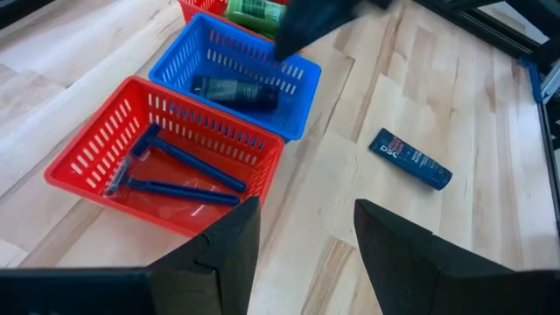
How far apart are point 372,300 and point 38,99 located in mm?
419

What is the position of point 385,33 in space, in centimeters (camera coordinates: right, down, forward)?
(18.7, -23.0, 51.1)

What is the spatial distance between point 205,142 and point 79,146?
0.376 feet

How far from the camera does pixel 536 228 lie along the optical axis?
395mm

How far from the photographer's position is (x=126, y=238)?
26.0 cm

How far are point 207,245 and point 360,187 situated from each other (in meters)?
0.304

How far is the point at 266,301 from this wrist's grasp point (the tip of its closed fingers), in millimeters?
193

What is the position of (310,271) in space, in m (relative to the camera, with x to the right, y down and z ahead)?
(0.028, 0.114, 0.289)

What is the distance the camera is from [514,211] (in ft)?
1.303

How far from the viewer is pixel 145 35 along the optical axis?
0.397 meters

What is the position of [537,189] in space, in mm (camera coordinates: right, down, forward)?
(396, 45, 434)

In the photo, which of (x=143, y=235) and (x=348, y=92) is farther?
(x=348, y=92)

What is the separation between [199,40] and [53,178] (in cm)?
21.7

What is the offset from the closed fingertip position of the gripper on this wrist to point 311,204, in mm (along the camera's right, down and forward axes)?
(23, 31, 214)

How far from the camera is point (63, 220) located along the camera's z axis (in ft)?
0.838

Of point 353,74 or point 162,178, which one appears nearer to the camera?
point 162,178

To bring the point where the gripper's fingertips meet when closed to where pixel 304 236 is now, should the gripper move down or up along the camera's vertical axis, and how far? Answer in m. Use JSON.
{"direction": "down", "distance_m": 0.063}

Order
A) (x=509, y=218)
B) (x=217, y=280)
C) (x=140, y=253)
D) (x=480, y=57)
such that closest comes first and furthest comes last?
(x=217, y=280) < (x=140, y=253) < (x=509, y=218) < (x=480, y=57)

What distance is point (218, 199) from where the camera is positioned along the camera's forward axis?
29.3 cm

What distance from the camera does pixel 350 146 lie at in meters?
0.374

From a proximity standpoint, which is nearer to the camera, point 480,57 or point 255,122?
point 255,122

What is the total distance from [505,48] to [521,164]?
1.030 feet

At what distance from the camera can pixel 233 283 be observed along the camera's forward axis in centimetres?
7.0

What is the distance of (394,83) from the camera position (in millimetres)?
451

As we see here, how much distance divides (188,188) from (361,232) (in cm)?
22.9

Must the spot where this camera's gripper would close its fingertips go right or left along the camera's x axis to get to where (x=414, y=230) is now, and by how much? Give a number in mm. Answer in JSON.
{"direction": "right", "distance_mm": 26}

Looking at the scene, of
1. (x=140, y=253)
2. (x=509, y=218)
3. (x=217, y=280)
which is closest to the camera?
(x=217, y=280)
